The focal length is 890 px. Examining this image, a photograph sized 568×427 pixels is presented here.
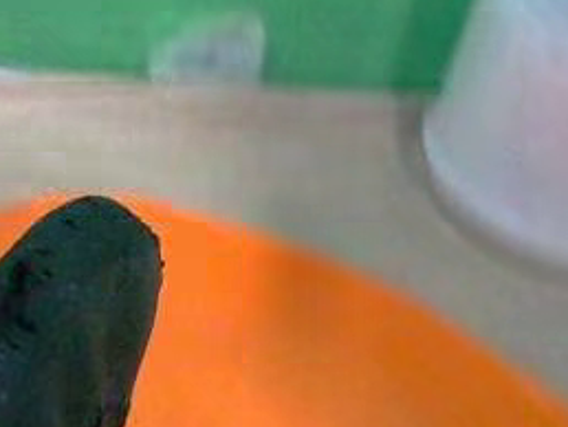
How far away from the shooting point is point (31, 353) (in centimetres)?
7.3

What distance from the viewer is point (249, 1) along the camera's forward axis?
0.358m

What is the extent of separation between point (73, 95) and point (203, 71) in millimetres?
53

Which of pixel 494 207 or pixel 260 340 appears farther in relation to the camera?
pixel 494 207

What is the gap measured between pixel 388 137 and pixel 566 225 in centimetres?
8.8

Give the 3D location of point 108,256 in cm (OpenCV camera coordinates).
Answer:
(-1.7, 0.4, 8.9)

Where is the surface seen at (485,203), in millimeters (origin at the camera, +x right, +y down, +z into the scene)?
(75, -4, 326)

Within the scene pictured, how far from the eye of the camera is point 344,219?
0.328 meters

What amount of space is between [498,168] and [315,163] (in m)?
0.072

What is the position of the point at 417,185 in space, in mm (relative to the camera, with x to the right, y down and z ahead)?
(53, -11, 350)

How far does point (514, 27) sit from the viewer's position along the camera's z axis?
0.300 meters

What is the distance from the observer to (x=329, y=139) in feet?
1.183

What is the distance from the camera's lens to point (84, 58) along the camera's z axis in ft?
1.195

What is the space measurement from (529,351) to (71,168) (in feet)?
0.558

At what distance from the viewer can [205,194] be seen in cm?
32.4

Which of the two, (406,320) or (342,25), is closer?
(406,320)

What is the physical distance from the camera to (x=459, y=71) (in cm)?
33.6

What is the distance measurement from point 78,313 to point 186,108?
282 millimetres

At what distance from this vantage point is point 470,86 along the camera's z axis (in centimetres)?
32.4
